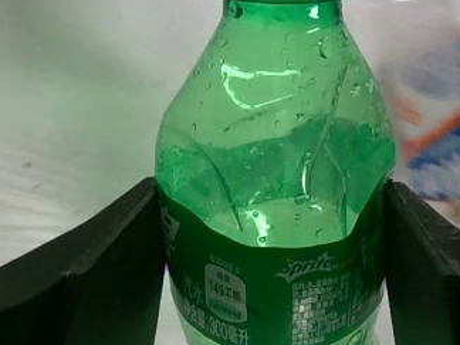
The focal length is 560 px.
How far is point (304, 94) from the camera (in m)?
0.113
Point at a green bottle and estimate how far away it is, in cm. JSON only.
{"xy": [273, 207], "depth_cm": 11.1}
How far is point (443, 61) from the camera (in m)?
0.232
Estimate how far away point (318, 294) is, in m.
0.116
